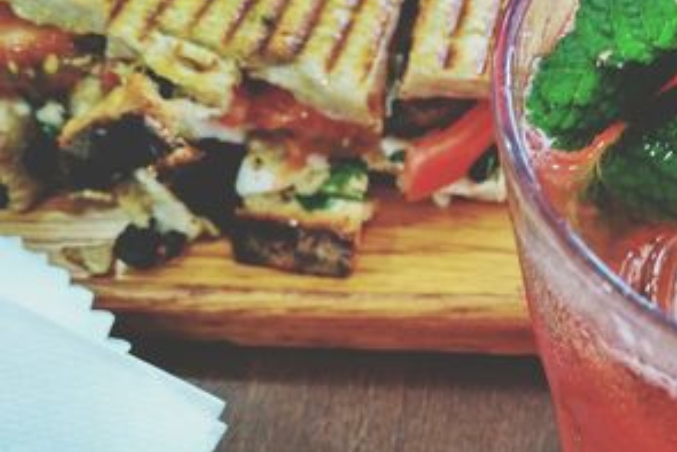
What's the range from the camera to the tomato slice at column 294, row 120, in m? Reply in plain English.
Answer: The camera is separated from the tomato slice at column 294, row 120 by 0.363m.
